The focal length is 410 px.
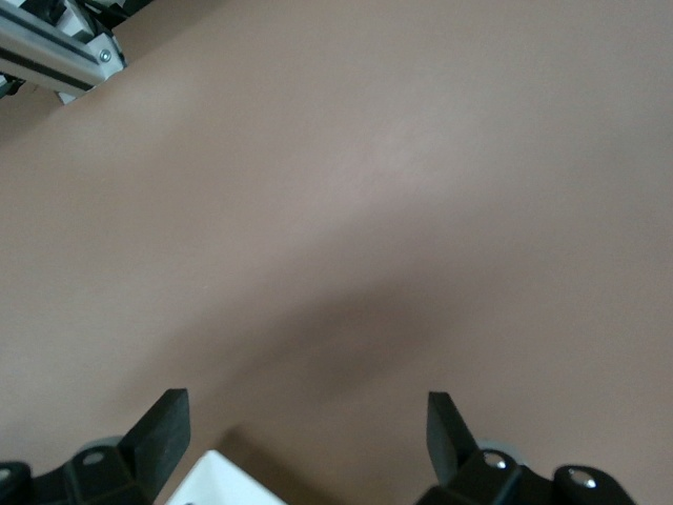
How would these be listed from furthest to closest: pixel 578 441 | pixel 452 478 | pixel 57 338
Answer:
pixel 57 338
pixel 578 441
pixel 452 478

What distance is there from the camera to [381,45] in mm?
386

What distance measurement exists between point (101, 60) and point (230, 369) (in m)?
0.342

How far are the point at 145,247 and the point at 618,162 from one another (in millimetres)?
479

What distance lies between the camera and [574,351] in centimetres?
40.5

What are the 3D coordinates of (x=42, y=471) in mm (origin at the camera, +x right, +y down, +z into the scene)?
(-345, 253, 470)

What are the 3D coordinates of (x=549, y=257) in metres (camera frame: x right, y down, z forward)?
(0.206, 0.003, 0.397)

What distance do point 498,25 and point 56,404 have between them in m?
0.615

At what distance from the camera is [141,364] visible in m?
0.446

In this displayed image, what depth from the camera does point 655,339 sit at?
397 mm

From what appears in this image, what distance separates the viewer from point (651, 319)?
395 mm

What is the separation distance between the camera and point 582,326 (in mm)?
402

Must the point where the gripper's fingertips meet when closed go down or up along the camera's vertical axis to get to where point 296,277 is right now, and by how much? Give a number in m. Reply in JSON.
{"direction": "up", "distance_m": 0.036}

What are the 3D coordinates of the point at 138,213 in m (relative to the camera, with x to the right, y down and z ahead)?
(-0.212, -0.043, 0.426)

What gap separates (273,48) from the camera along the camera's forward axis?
0.395 metres

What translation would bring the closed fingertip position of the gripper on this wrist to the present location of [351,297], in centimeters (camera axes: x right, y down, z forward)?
(2.4, -1.6, 25.5)

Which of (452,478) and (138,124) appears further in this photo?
(138,124)

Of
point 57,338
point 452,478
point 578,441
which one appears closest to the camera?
point 452,478

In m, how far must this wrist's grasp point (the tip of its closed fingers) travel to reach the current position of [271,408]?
0.303

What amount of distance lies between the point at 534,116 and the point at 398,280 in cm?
20.3

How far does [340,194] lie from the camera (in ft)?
1.334

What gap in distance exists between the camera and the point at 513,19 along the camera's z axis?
373 millimetres

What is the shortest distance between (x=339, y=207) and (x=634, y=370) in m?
0.337

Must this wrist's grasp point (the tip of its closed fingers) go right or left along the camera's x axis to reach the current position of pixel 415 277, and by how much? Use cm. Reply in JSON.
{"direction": "right", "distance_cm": 8.8}

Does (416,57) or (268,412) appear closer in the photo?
(416,57)

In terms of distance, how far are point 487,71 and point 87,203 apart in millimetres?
427

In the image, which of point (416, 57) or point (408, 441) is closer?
point (416, 57)
